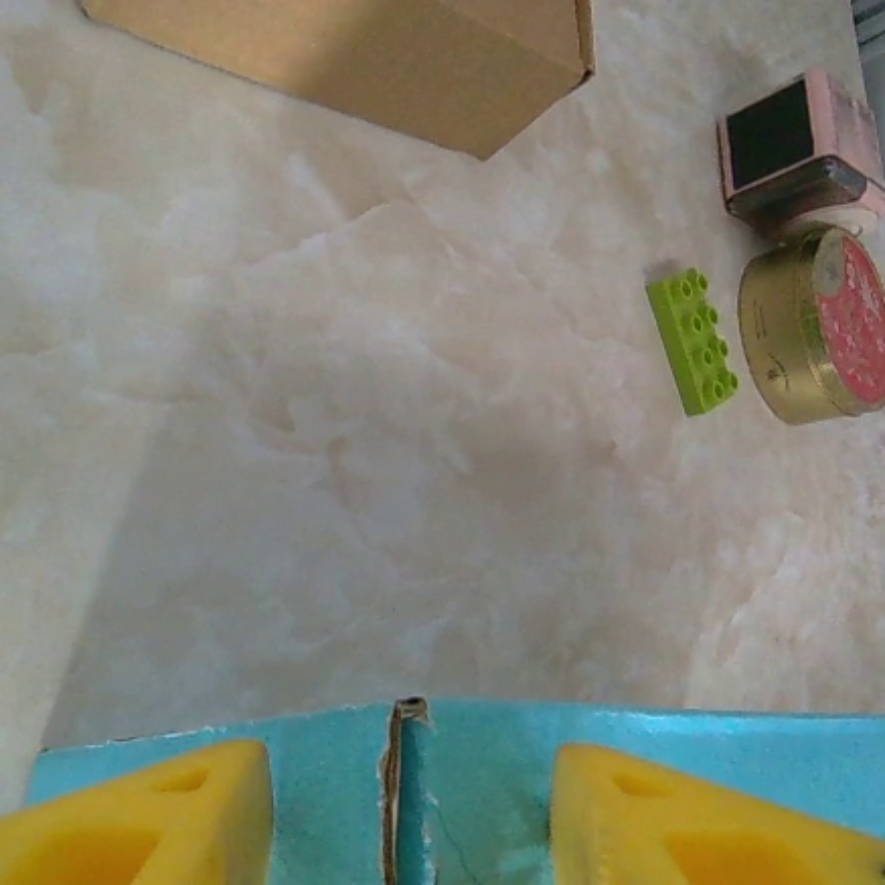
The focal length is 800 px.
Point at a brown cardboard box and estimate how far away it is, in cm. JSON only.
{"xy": [450, 71], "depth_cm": 24.7}
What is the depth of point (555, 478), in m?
0.302
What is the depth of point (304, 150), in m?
0.246
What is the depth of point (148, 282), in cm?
20.8
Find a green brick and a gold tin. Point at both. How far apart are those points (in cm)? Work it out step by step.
Green brick: pixel (685, 314), depth ~ 35.7 cm
Gold tin: pixel (811, 304), depth ~ 38.4 cm
Difference in the image plane ~ 7.2 cm
Depth difference = 38.4 - 35.7 = 2.7 cm
Distance = sqrt(difference in the image plane**2 + depth difference**2) = sqrt(7.2**2 + 2.7**2) = 7.7 cm
